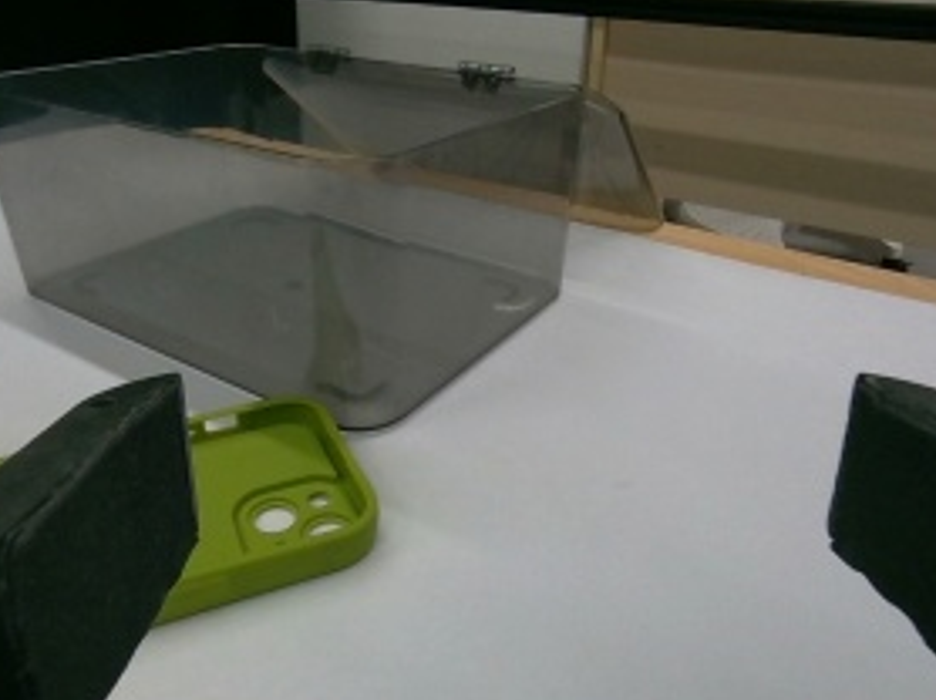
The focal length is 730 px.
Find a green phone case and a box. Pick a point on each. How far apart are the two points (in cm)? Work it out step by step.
Green phone case: pixel (287, 499), depth ≈ 22.6 cm
Box: pixel (291, 210), depth ≈ 22.7 cm
Gap in the image plane ≈ 9.0 cm
Depth gap = 22.7 − 22.6 = 0.1 cm
Total distance = √(gap in the image plane² + depth gap²) = √(9.0² + 0.1²) = 9.0 cm
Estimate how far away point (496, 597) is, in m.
0.197
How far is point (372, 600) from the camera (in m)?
0.195
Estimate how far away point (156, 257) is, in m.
0.278
